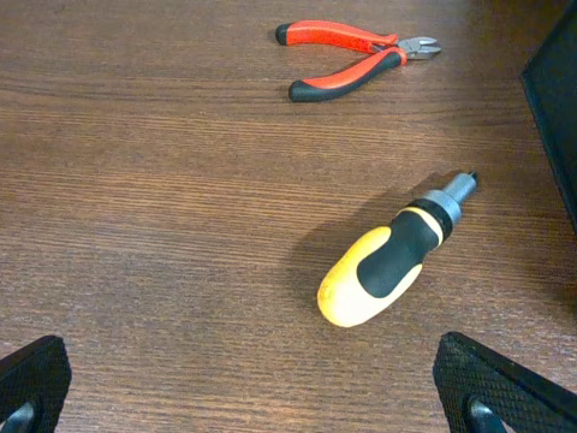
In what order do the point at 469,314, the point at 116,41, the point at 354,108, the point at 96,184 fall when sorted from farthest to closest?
the point at 116,41, the point at 354,108, the point at 96,184, the point at 469,314

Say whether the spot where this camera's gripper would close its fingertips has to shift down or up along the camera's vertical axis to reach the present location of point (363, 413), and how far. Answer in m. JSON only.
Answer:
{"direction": "down", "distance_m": 0.051}

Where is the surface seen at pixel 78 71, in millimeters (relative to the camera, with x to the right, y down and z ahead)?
(-147, -102, 261)

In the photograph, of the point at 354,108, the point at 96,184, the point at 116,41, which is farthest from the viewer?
the point at 116,41

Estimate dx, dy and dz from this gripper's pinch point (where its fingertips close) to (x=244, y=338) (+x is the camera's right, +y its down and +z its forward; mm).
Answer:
(-12, 23, 87)

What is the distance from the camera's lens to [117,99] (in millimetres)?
250

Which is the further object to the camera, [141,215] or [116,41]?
[116,41]

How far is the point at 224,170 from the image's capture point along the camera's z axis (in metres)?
0.226

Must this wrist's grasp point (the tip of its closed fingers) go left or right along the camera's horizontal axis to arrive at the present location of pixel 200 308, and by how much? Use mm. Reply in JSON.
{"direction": "left", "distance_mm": 34}

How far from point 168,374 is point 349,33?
9.45 inches

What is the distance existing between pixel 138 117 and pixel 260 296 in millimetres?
141

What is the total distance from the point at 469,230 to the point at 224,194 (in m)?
0.133

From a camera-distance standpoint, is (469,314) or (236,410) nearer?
(236,410)

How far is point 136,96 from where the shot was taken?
0.251 metres

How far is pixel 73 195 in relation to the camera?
0.214 metres

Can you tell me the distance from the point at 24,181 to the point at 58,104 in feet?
0.201

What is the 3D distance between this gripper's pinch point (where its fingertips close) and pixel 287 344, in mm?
91

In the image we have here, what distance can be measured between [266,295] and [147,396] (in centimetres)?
7.0

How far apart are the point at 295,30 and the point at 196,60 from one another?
0.235 ft

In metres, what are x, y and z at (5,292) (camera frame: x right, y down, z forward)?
(-0.144, 0.039, 0.185)

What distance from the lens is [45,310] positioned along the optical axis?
18.2cm

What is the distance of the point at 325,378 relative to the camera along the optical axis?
176mm

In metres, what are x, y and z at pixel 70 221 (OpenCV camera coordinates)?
(-0.121, 0.003, 0.206)

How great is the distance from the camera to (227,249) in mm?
202

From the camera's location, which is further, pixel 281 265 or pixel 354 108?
pixel 354 108

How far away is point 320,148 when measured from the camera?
237 millimetres

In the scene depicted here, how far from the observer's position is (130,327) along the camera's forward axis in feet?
0.594
